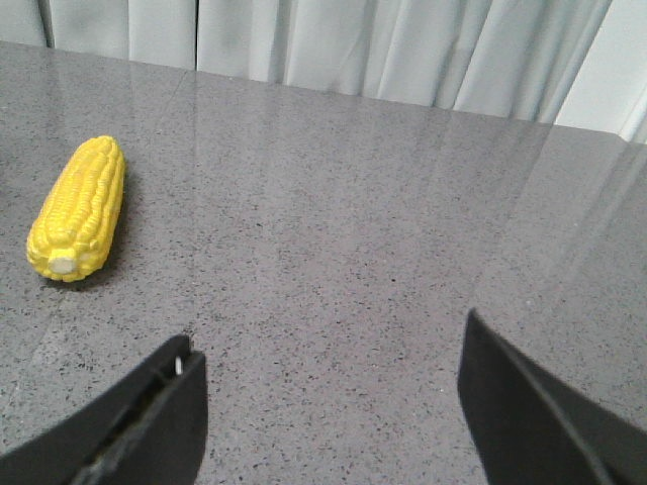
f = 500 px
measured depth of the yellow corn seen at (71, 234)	32.0cm
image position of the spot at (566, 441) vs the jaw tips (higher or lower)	Lower
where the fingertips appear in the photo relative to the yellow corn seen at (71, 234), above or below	Below
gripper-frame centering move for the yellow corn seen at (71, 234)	Left by 16.3cm, down by 4.4cm
